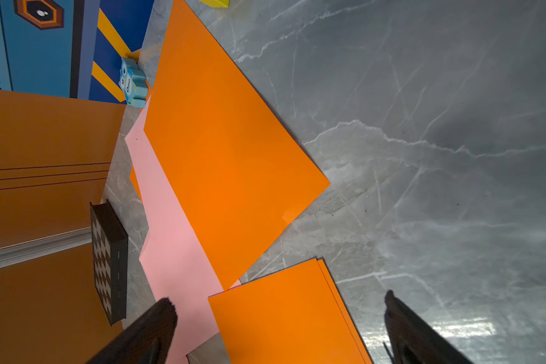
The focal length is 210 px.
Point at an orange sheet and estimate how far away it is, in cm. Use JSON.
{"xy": [245, 180], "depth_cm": 23.4}
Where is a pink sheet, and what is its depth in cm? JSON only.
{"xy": [181, 277], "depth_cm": 36.8}
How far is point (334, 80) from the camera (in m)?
0.159
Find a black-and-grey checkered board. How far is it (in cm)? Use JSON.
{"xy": [109, 236], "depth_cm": 51.5}
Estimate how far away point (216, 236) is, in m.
0.285
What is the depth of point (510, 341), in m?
0.118
